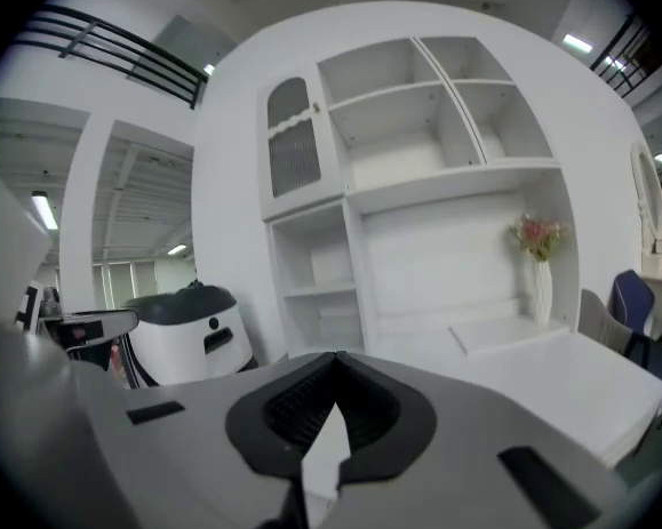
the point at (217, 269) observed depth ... 105.6cm
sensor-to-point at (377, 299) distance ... 69.3cm
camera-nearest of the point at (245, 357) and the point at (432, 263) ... the point at (432, 263)
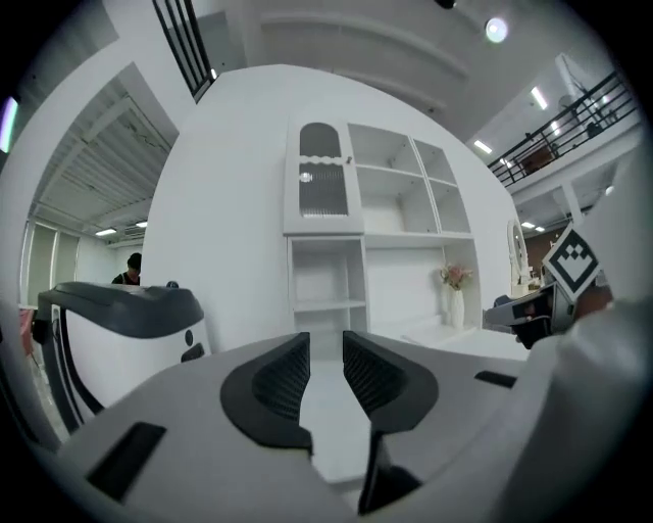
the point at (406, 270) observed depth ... 84.6cm
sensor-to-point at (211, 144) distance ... 79.1cm
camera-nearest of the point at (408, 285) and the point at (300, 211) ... the point at (300, 211)
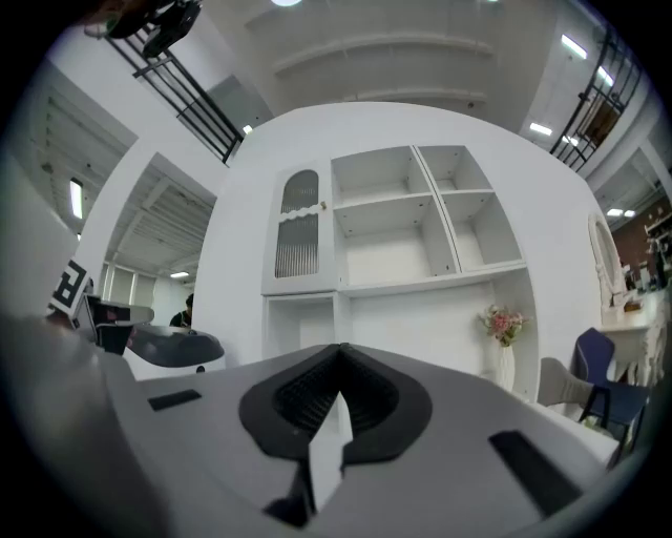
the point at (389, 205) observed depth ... 58.3cm
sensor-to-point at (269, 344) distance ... 51.8cm
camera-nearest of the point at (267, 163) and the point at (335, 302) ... the point at (335, 302)
